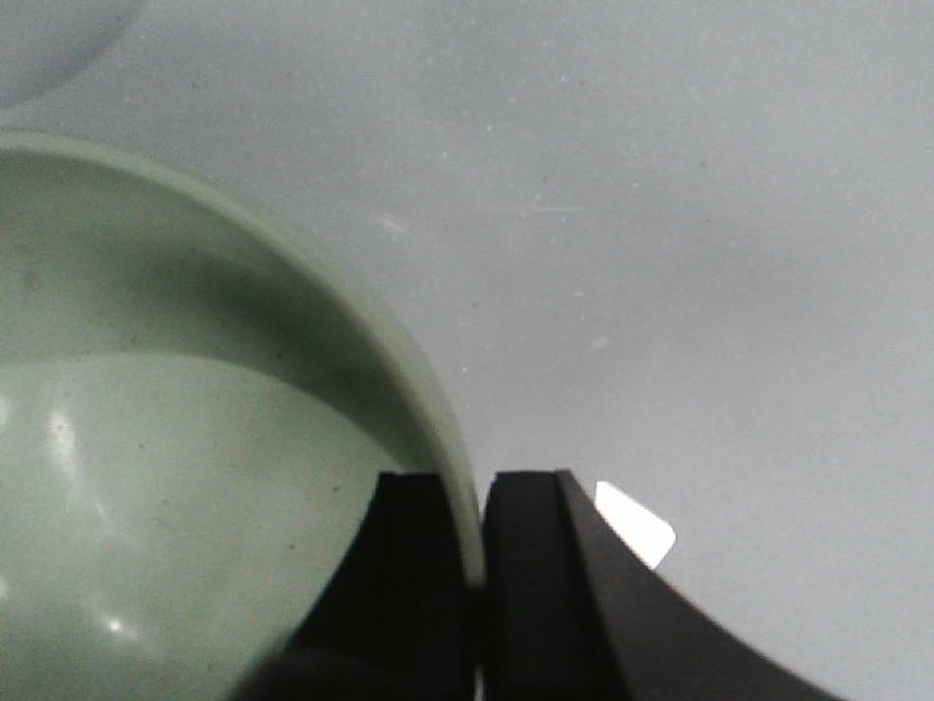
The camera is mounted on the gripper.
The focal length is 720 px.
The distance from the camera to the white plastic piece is 17 cm.
